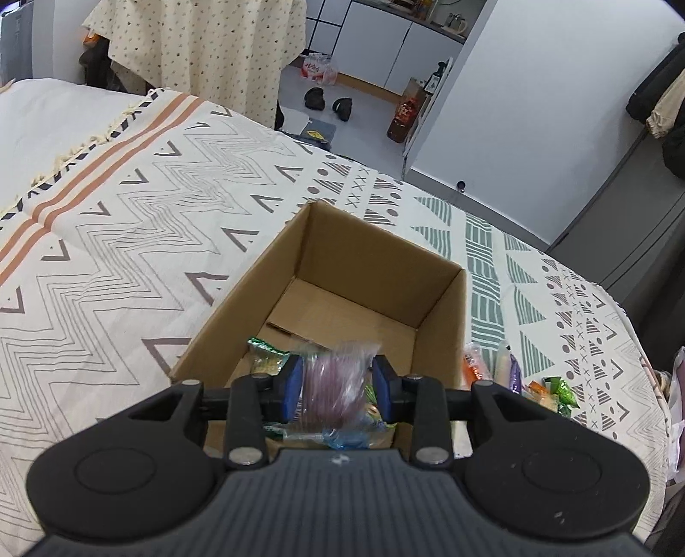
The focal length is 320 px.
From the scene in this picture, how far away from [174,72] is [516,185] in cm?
145.1

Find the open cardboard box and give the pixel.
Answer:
(364,274)

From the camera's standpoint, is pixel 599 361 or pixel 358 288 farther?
pixel 599 361

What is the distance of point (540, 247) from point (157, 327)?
1787mm

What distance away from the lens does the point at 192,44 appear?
482mm

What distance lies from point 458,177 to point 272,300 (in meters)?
1.380

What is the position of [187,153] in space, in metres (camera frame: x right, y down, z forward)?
(-0.231, -0.202, 0.416)

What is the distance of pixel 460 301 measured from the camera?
23.7 cm

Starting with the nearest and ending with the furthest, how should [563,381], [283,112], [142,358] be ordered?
[142,358] < [563,381] < [283,112]

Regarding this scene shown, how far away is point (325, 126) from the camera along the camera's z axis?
5.083ft

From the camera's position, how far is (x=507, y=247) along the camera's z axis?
1.662ft

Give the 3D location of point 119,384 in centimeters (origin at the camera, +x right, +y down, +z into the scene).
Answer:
(-17.7, 7.9, 20.3)

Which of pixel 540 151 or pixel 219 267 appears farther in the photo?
pixel 540 151

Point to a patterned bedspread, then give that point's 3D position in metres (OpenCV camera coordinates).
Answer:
[128,214], at (-0.254, -0.087, 0.317)

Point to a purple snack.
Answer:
(336, 381)

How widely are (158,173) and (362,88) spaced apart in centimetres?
228.6

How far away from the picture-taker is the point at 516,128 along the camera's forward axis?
43.86 inches

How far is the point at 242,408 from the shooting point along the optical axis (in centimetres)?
7.8

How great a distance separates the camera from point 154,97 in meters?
0.433

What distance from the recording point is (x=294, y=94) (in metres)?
1.752

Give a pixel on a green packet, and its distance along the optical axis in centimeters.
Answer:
[268, 355], 25.1 centimeters
